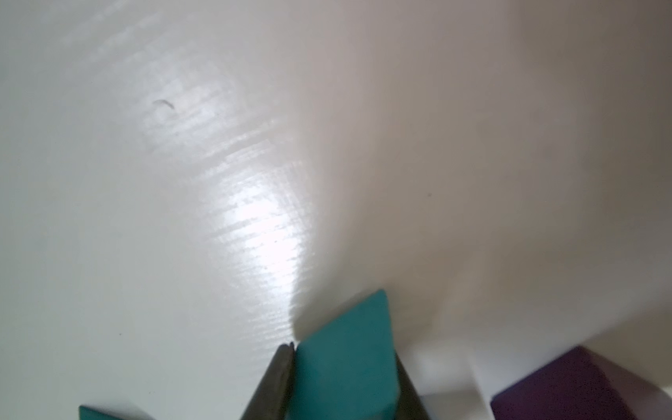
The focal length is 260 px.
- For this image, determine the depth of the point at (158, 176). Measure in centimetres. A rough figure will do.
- 7 cm
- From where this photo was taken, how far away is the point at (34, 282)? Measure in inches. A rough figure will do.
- 4 in
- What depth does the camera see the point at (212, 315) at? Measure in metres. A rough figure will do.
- 0.10 m
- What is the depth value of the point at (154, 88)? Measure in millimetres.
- 64 mm
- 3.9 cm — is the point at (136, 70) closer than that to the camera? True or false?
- False
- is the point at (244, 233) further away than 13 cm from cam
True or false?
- False
